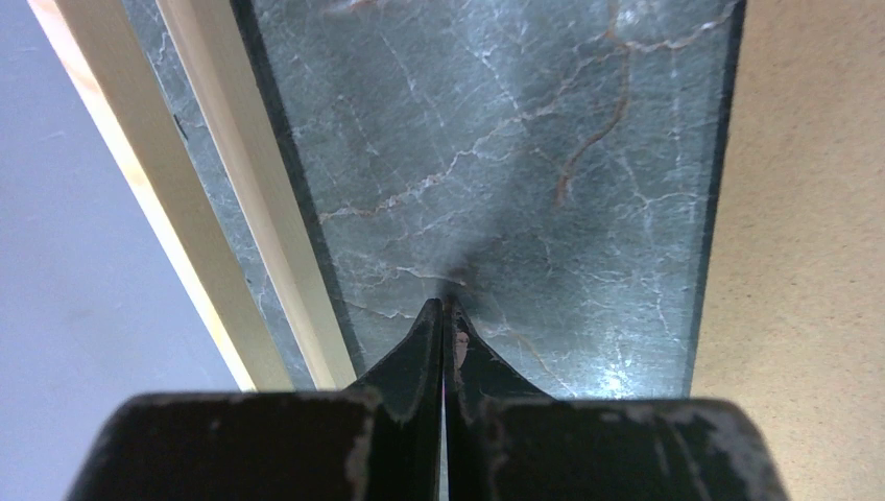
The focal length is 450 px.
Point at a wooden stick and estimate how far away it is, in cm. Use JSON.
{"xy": [200, 21], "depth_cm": 11.7}
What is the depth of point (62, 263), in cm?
21.2
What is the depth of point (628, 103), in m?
0.09
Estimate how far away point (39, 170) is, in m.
0.20
